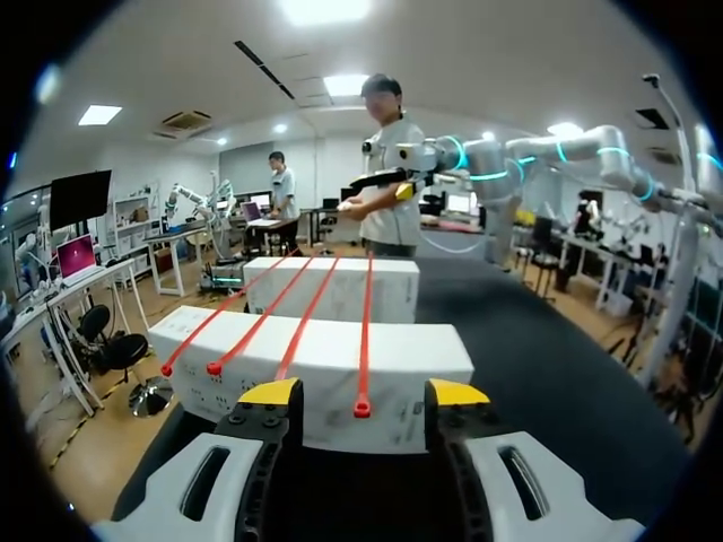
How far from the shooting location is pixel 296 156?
4659mm

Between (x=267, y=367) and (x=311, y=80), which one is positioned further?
(x=311, y=80)

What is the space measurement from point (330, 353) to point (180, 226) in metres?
3.478

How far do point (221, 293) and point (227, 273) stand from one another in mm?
298

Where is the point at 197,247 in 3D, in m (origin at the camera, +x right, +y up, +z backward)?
(-2.740, 0.507, -3.141)

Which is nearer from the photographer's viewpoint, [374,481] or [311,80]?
[374,481]

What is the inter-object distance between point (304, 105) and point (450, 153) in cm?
380.5

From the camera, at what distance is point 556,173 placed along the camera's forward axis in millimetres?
4186

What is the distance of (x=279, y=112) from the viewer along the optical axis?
123.70 inches

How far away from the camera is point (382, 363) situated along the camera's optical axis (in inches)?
5.85

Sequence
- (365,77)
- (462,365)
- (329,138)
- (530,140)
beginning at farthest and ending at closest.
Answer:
(329,138) → (365,77) → (530,140) → (462,365)

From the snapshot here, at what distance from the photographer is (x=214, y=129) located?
3.110 m

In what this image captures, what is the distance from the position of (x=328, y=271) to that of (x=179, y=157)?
5639mm

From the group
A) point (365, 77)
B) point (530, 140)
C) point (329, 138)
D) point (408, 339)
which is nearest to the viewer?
point (408, 339)

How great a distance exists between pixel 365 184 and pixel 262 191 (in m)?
5.359

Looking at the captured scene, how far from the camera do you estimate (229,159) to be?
15.109 feet

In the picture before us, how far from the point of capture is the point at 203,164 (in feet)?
13.911

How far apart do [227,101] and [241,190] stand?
2.897 meters

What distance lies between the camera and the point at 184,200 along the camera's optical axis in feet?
12.740

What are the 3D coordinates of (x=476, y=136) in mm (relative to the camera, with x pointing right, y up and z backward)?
(2312, 3038, -4033)

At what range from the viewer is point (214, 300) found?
7.362ft

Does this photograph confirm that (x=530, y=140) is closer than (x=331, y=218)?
Yes

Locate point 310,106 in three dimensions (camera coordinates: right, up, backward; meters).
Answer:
(-0.943, 2.866, -3.140)
